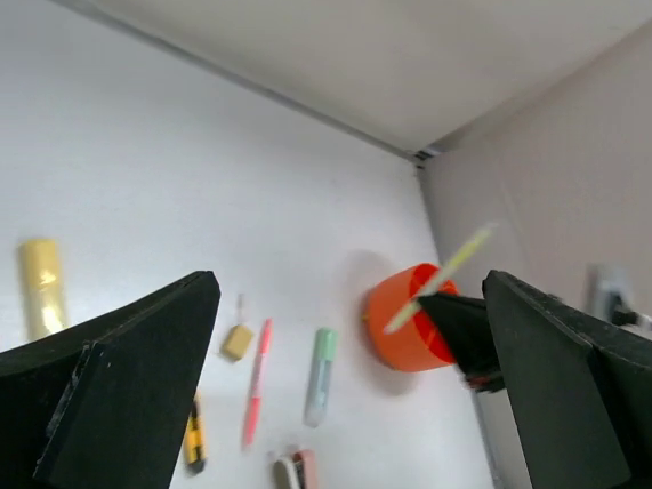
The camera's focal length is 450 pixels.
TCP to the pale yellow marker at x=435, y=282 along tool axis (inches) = 5.8
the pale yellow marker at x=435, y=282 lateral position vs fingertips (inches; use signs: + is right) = 2.7
